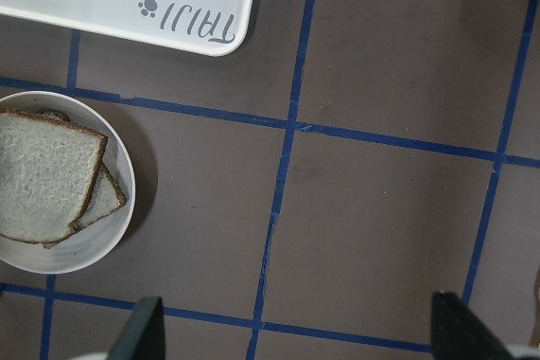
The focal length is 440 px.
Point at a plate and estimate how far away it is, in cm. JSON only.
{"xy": [78, 252], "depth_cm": 49.8}
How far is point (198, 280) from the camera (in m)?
0.51
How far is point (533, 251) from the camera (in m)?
0.51
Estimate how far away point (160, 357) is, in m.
0.14
